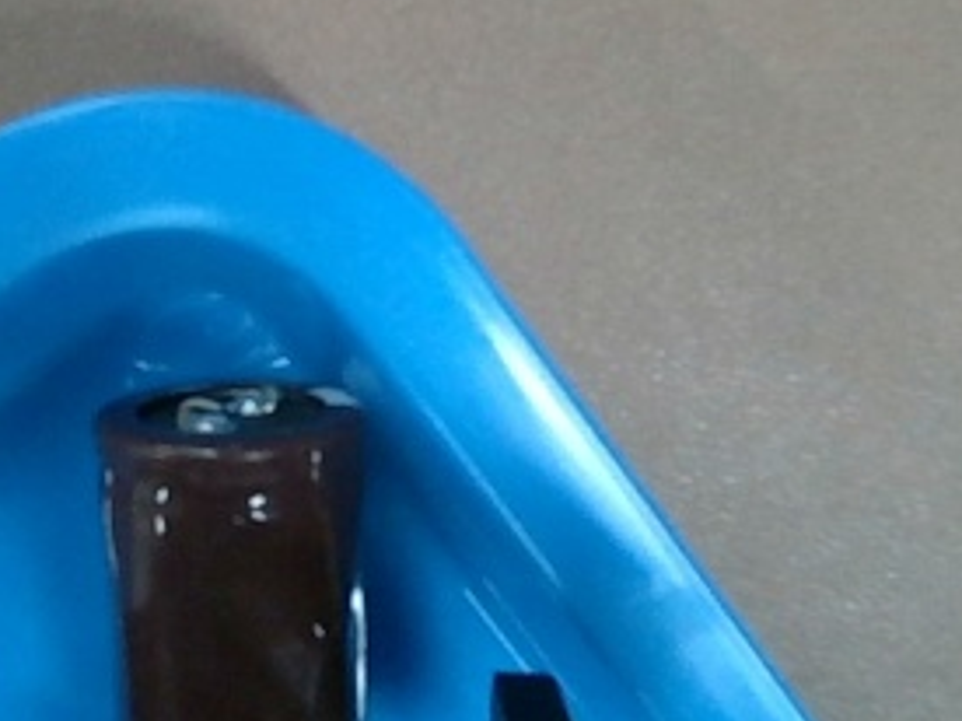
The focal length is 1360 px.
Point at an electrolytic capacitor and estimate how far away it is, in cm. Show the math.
Position in the image: (236, 481)
Edges: (127, 684), (358, 680)
Apparent size = √((358 − 127)² + (684 − 680)²) = 231 px
True size ≈ 2.4 cm
Distance from the camera = focal length × true size / apparent size = 1360 × 2.4 / 231 = 14.1 cm
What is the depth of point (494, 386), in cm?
12.9
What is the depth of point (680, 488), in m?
0.17
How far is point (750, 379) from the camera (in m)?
0.17
